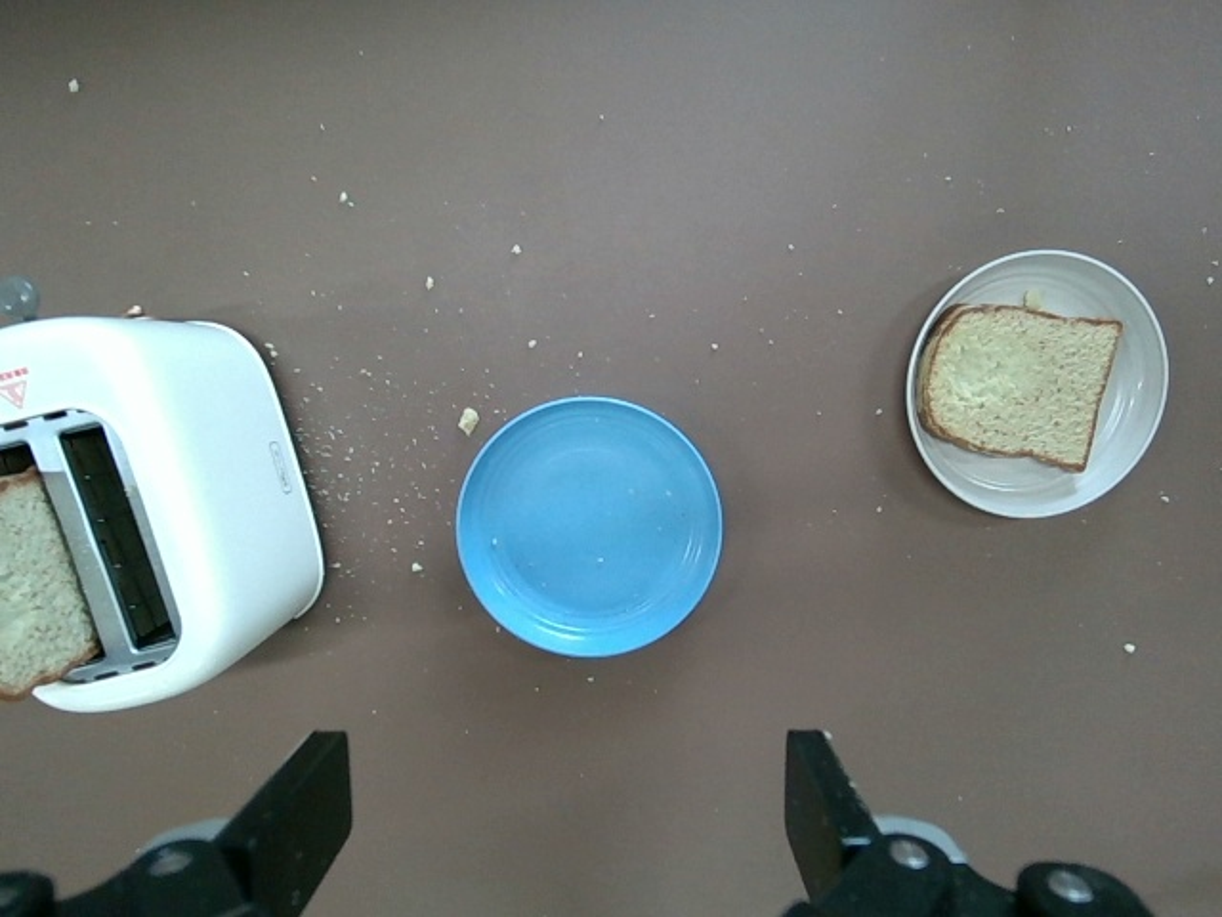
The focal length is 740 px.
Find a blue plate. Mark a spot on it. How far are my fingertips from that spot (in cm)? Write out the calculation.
Where the fingertips would meet: at (570, 746), depth ≈ 16.4 cm
Blue plate: at (587, 501), depth ≈ 56.5 cm
Forward = object depth − fingertip depth = 56.5 − 16.4 = 40.1 cm
Right of the fingertips ≈ -1.3 cm
Down from the fingertips ≈ -3.6 cm
Distance = √(forward² + right² + down²) = √(40.1² + (-1.3)² + (-3.6)²) = 40.3 cm
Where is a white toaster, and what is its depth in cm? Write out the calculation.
Position in the image: (149, 425)
Opposite edges: (131, 319), (188, 687)
Size in the image = √((188 − 131)² + (687 − 319)²) = 372 px
Real size ≈ 21.2 cm
Distance = focal length × real size ÷ size in the image = 740 × 21.2 ÷ 372 = 42.2 cm
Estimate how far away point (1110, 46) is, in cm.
53.4
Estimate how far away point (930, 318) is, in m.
0.55
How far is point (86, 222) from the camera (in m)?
0.53
